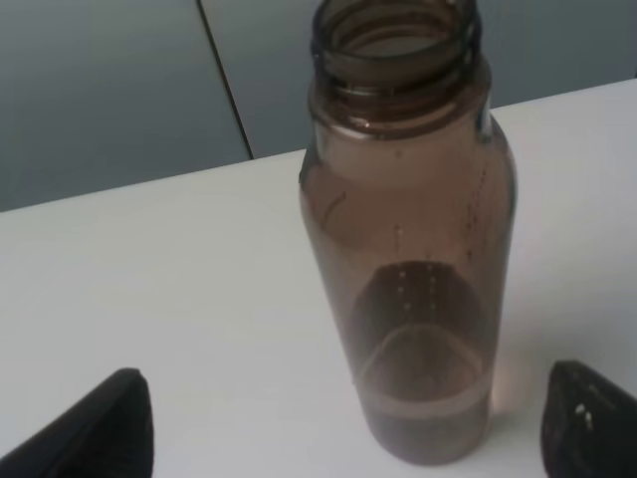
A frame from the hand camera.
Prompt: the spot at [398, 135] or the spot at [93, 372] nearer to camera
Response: spot at [398, 135]

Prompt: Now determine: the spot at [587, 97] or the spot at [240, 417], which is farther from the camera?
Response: spot at [587, 97]

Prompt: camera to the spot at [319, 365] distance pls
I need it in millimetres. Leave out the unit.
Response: 325

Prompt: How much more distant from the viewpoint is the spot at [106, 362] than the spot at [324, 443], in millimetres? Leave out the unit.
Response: 51

